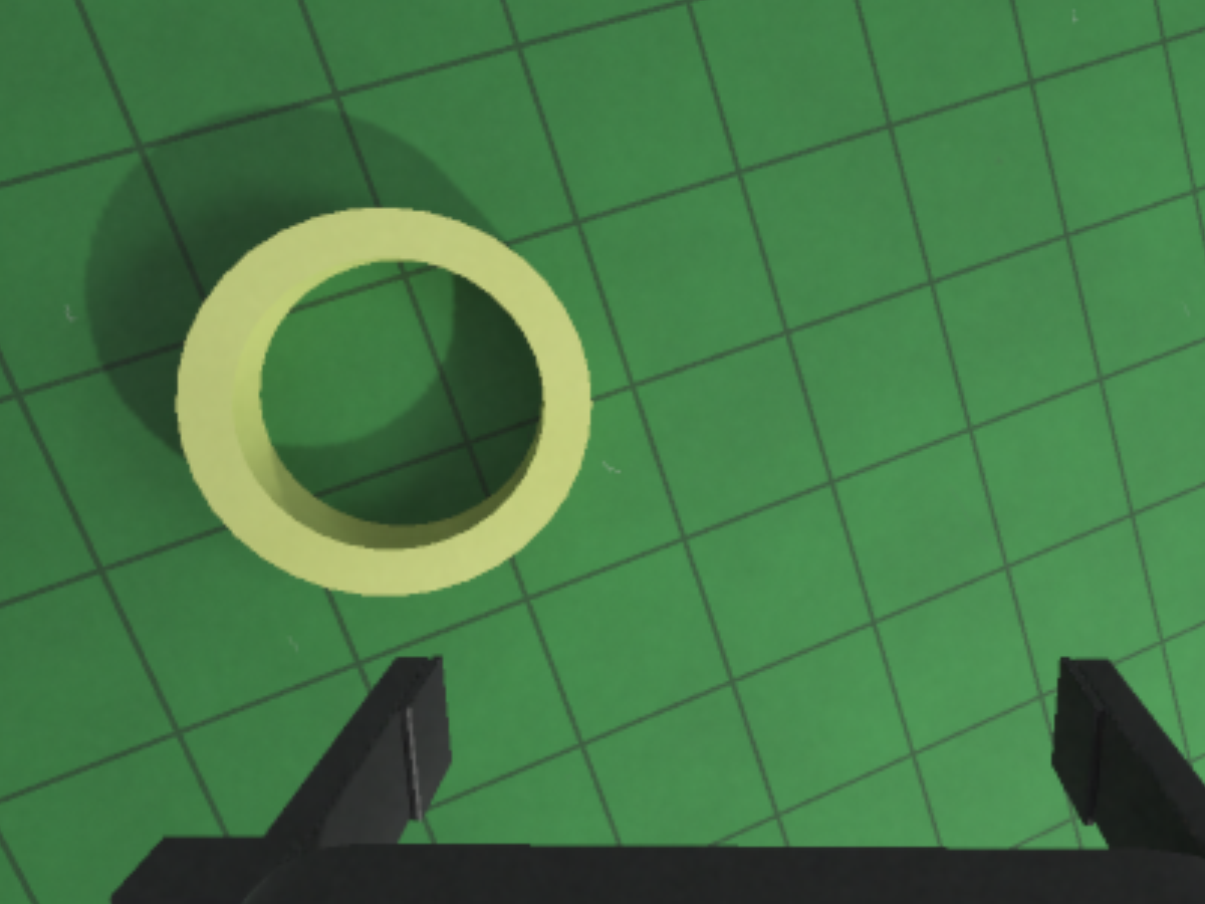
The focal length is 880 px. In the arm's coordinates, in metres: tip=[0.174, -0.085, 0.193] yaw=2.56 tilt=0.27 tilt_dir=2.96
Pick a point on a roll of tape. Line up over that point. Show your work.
Roll of tape: at (248, 450)
Where the gripper would land: (647, 524)
Gap right in the image ≈ -0.105 m
Gap up in the image ≈ 0.032 m
Image right, in the arm's axes = (cos(yaw), sin(yaw)) = (cos(2.56), sin(2.56)) = (-0.836, 0.549)
Image up, in the arm's axes = (-sin(yaw), cos(yaw)) = (-0.549, -0.836)
Move = gap right × image right + gap up × image up = -0.105 × (-0.836, 0.549) + 0.032 × (-0.549, -0.836) = (0.070, -0.084) m
Goal = tip + move = (0.174, -0.085) + (0.070, -0.084) = (0.244, -0.169) m
Distance to move = √(0.070² + (-0.084)²) = 0.109 m
Lined up to begin with (within 0.02 m)? 0.109 ≥ 0.02, so no
